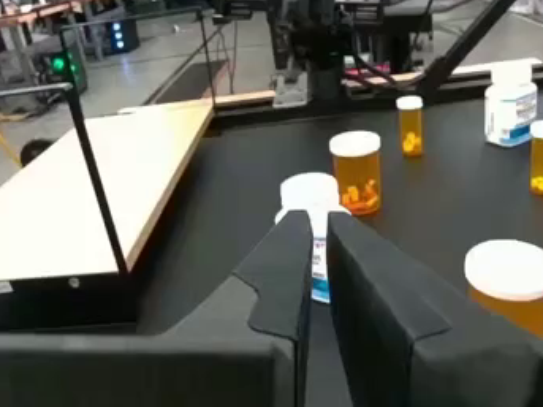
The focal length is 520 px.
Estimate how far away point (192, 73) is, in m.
4.740
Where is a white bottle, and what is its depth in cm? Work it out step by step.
Pixel: (510, 95)
Edges: (508, 146), (513, 63)
Apparent size = sqrt((513 - 508)^2 + (146 - 63)^2) = 83 px
True size ≈ 8.9 cm
Distance = focal length * true size / apparent size = 520 * 8.9 / 83 = 55.8 cm
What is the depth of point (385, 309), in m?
0.067
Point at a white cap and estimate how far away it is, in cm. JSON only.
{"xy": [510, 270], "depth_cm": 26.3}
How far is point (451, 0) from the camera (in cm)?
113.3
